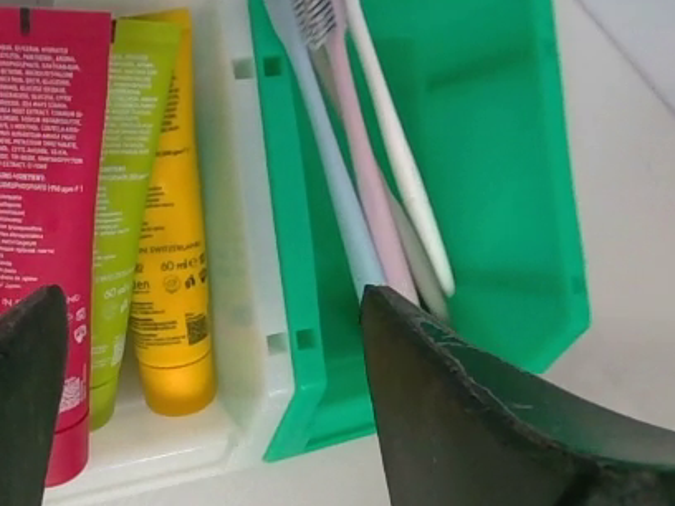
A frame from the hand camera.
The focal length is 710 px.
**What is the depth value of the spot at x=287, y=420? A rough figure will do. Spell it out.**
two hundred fifty-two millimetres

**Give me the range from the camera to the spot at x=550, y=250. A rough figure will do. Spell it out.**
two hundred eighty-seven millimetres

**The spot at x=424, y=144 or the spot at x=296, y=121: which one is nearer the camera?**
the spot at x=296, y=121

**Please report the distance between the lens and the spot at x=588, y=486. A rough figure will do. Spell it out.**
sixty-three millimetres

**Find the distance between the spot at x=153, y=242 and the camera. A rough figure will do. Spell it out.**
two hundred forty-eight millimetres

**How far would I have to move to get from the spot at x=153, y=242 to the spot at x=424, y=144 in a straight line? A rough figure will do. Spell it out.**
one hundred forty-four millimetres

